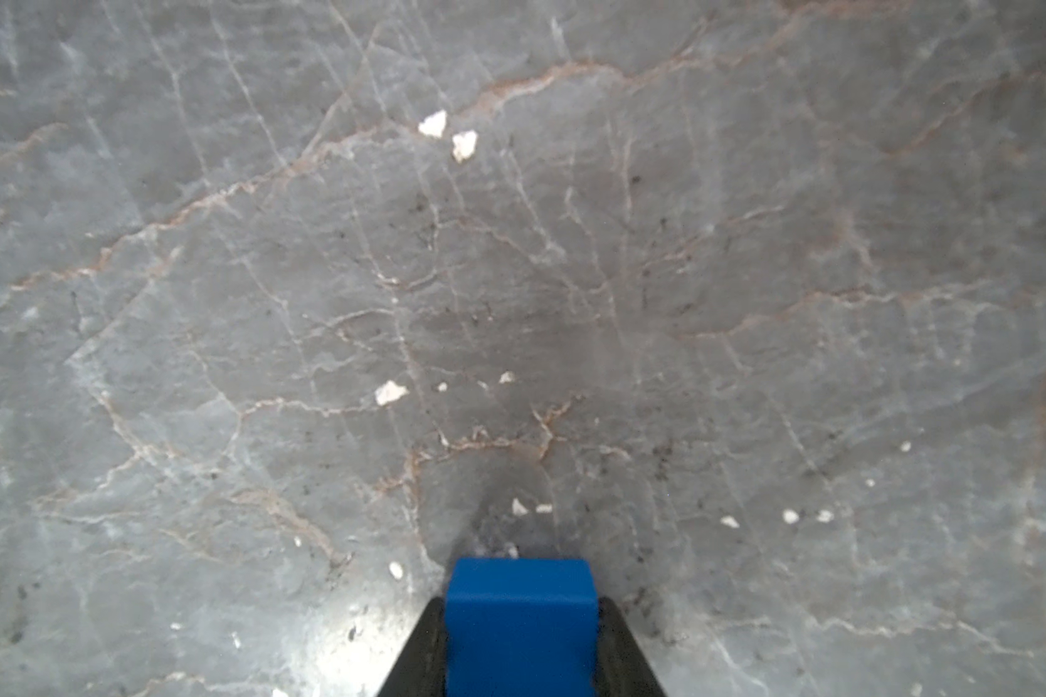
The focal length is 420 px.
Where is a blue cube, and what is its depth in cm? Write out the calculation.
Location: (522, 607)
Edges: (448, 647), (596, 649)
Size in pixels = √((596 − 448)² + (649 − 647)²) = 148 px
Physical size ≈ 2.8 cm
Distance from the camera = focal length × physical size / size in pixels = 420 × 2.8 / 148 = 7.9 cm
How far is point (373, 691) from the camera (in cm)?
10.0
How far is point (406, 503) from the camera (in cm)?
9.6
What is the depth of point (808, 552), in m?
0.095
